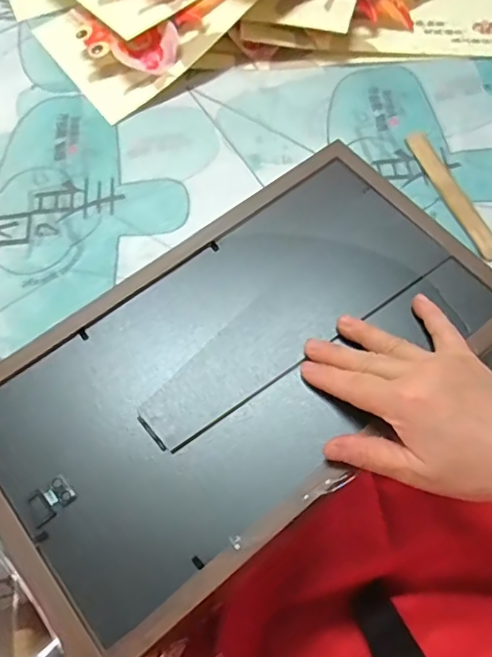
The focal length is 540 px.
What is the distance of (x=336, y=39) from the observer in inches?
21.35

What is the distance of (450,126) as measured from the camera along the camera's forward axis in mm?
498

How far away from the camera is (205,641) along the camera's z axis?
40.8cm

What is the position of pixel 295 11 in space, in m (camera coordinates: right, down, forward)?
(0.051, -0.313, 0.545)

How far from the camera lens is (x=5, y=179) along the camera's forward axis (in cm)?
50.6

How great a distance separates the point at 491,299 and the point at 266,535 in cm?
21.6

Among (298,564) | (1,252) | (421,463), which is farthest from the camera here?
(1,252)

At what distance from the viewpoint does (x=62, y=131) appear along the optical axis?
0.529 metres

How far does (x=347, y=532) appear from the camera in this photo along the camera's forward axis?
420 millimetres

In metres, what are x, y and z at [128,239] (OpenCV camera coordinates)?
(-0.094, -0.072, 0.464)

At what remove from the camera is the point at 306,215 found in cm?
40.5

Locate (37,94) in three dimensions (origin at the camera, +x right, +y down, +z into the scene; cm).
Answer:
(-19.8, -22.5, 55.8)

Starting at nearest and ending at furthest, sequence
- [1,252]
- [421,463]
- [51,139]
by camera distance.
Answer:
[421,463] < [1,252] < [51,139]

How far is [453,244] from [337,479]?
0.616 ft

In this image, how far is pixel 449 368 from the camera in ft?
0.995

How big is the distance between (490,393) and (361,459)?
81 mm

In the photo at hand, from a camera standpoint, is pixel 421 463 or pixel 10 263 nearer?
pixel 421 463

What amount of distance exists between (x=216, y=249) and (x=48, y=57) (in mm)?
333

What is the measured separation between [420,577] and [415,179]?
1.098 ft

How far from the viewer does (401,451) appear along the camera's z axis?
29.5cm

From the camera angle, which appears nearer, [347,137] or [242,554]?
[242,554]

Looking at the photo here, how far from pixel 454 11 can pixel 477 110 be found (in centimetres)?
14.6

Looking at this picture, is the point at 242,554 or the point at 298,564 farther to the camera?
the point at 298,564
